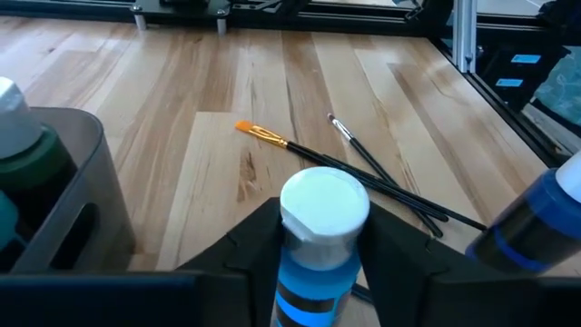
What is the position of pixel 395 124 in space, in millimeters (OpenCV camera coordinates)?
(99, -39, 281)

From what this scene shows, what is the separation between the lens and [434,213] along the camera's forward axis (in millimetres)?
201

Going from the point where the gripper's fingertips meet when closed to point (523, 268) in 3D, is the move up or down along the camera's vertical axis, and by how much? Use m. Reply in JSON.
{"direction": "down", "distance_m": 0.035}

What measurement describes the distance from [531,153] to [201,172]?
0.958ft

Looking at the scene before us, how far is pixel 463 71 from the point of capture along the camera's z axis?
0.370 meters

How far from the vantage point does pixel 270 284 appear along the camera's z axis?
0.084 m

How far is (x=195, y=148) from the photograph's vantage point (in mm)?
237

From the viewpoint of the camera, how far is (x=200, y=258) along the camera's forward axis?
6.4 cm

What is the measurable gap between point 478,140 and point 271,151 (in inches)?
7.68

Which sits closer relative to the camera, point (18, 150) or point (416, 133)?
point (18, 150)

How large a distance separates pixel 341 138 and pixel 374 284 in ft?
0.609

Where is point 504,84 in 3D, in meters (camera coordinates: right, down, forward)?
(0.357, -0.137, 0.490)

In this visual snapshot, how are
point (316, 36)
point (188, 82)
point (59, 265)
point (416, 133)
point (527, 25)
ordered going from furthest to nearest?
1. point (527, 25)
2. point (316, 36)
3. point (188, 82)
4. point (416, 133)
5. point (59, 265)

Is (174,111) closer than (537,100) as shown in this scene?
Yes

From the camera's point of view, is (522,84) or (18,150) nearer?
(18,150)

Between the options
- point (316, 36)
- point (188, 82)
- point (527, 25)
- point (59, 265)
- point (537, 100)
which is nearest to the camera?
point (59, 265)

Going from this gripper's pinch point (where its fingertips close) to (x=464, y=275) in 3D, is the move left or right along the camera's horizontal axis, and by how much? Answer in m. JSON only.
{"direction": "right", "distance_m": 0.023}

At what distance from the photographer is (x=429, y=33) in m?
0.432

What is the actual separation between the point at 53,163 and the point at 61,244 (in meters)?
0.039

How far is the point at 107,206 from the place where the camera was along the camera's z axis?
0.134 meters

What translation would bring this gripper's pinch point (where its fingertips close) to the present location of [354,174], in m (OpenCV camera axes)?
(0.037, -0.012, 0.114)

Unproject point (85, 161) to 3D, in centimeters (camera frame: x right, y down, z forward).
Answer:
(-8.1, -0.2, 11.4)

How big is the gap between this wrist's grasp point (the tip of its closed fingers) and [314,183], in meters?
0.023

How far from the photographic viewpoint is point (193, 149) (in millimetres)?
236

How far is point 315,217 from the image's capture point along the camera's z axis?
83 millimetres

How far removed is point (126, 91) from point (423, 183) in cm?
28.5

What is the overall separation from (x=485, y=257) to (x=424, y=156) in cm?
10.3
